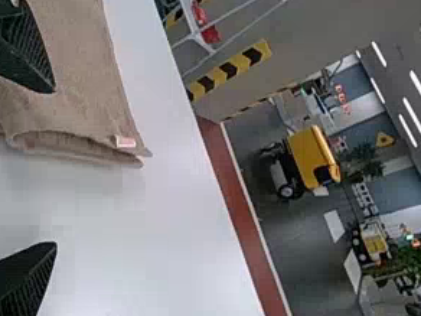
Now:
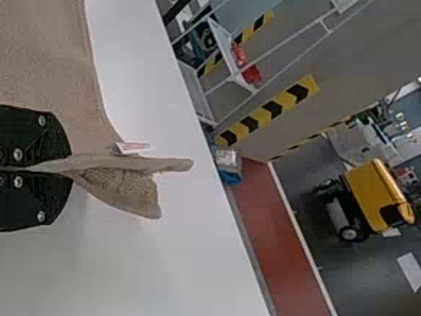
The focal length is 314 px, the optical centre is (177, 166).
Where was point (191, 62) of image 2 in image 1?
hidden
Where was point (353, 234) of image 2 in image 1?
[290, 192]
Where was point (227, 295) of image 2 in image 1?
[201, 194]
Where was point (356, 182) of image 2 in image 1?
[296, 145]
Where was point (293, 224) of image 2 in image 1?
[239, 181]
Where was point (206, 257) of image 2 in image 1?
[187, 167]
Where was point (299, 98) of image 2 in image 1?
[253, 62]
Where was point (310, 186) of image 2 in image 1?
[256, 148]
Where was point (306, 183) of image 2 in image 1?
[253, 146]
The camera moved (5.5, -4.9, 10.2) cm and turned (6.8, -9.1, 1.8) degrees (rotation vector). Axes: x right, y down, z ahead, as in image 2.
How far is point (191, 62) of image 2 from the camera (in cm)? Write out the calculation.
Same point in image 1: hidden, so can't triangulate
Depth ≈ 273.0 cm
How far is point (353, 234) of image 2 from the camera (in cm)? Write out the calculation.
Same point in image 1: (290, 192)
Lens distortion: small
Without the rotation = (290, 192) rotated by (-6.8, 9.1, -1.8) degrees = (354, 229)
Disparity in y = 229 - 234 = -5 px, too small to triangulate
Depth ≈ 348.1 cm
